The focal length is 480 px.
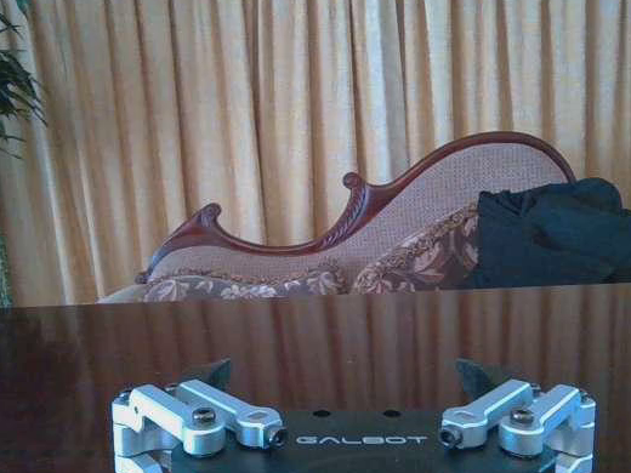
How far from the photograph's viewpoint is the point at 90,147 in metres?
2.46

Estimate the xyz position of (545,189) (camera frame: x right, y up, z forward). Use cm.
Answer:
(60.1, 12.2, 123.3)

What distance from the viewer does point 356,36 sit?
87.88 inches

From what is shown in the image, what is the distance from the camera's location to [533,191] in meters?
1.25

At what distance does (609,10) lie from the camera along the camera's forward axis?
209.7 cm

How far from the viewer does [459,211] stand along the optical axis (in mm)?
1512

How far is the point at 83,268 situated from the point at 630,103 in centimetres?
282.8

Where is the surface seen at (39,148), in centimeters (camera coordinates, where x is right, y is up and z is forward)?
(-143.1, 45.6, 248.8)

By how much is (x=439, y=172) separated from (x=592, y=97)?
0.99 metres

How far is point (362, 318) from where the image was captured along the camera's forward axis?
540 mm

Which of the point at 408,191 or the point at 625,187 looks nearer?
the point at 408,191

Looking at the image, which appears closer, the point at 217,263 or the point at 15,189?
the point at 217,263

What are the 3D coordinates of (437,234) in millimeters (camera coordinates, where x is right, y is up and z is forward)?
(390, 5, 1516)

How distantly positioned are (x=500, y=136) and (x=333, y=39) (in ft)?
3.19

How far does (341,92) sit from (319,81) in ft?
0.42

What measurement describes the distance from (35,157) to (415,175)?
197.9cm

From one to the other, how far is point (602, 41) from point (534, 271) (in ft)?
5.34

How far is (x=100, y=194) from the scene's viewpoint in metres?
2.50

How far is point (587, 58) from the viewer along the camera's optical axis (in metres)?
2.13

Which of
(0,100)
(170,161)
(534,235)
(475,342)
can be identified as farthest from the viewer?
(170,161)

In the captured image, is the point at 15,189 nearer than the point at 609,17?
No

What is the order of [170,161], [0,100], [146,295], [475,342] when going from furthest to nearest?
[170,161]
[0,100]
[146,295]
[475,342]

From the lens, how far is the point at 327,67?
2278 millimetres
